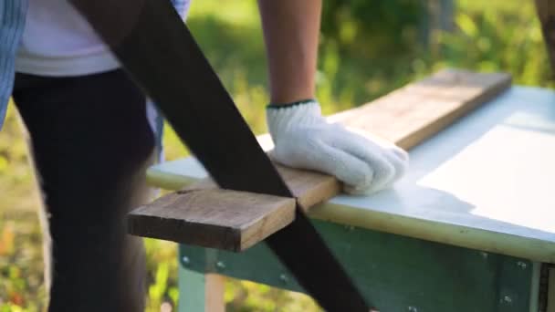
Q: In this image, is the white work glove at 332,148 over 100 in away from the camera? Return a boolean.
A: false
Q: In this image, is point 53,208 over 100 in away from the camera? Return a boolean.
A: false
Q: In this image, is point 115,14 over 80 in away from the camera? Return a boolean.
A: false
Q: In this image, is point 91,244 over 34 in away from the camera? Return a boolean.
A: true
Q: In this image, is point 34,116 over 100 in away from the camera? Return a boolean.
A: false
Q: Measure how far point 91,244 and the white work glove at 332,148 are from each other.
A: I'd say 12.8 in.
